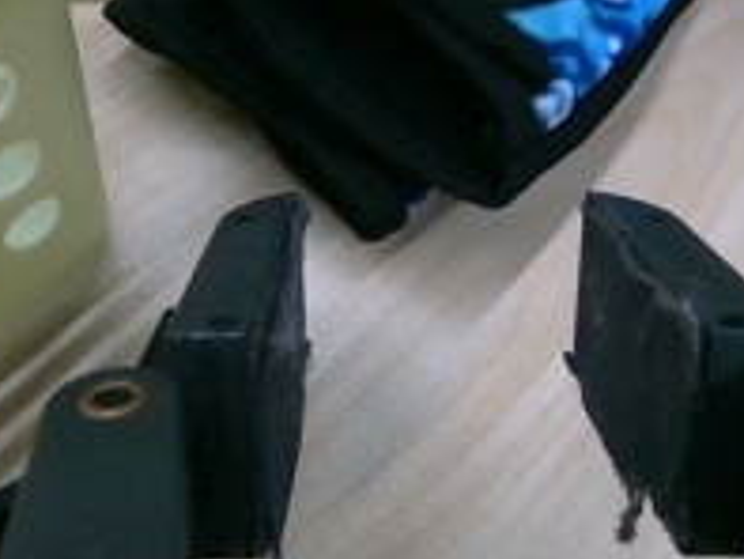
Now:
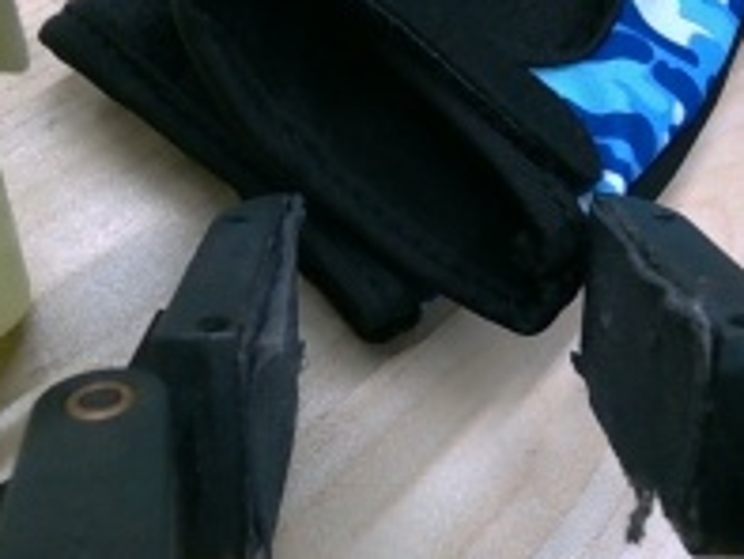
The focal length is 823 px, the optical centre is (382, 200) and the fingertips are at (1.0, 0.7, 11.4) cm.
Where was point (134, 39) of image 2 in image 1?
[177, 9]
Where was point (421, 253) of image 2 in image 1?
[408, 152]
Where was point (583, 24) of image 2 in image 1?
out of view
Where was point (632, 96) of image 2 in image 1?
[581, 27]
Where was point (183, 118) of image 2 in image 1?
[216, 67]
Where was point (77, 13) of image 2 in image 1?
out of view
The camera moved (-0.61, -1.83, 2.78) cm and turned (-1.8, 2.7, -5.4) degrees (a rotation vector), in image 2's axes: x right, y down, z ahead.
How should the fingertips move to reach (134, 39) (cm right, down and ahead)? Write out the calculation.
Same point in image 1: (177, 9)
Lens distortion: small
Corrected for the turn = (177, 9) rotated by (1.8, -2.7, 5.4) degrees = (154, -42)
Disparity in y = -42 - 39 = -81 px
Pixels from centre = -42 - 200 = -242 px
Depth = (focal length * move down - pixels from centre * move ahead) / disparity = (823 * (-1.83) - (-242) * 2.78) / (-81) = (-1506.09 - (-672.76)) / (-81) = -833.33 / (-81) = 10.3 cm
Right of the camera = (x - centre x) * depth / focal length = (134 - 382) * 10.3 / 823 = -3.1 cm
Down from the camera = (y - centre y) * depth / focal length = (39 - 200) * 10.3 / 823 = -2.0 cm
From the fingertips = (right, down, depth) - fingertips = (-3.1, -2.0, 10.3) - (1.0, 0.7, 11.4) = (-4.1, -2.7, -1.1) cm
Between the fingers? no
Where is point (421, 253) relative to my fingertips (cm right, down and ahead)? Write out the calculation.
Same point in image 1: (408, 152)
Lens distortion: small
Corrected for the turn = (408, 152) rotated by (1.8, -2.7, 5.4) degrees = (375, 127)
Disparity in y = 127 - 253 = -126 px
Pixels from centre = 127 - 200 = -73 px
Depth = (focal length * move down - pixels from centre * move ahead) / disparity = (823 * (-1.83) - (-73) * 2.78) / (-126) = (-1506.09 - (-202.94)) / (-126) = -1303.15 / (-126) = 10.3 cm
Right of the camera = (x - centre x) * depth / focal length = (421 - 382) * 10.3 / 823 = 0.5 cm
Down from the camera = (y - centre y) * depth / focal length = (253 - 200) * 10.3 / 823 = 0.7 cm
From the fingertips = (right, down, depth) - fingertips = (0.5, 0.7, 10.3) - (1.0, 0.7, 11.4) = (-0.5, 0.0, -1.1) cm
Between the fingers? yes
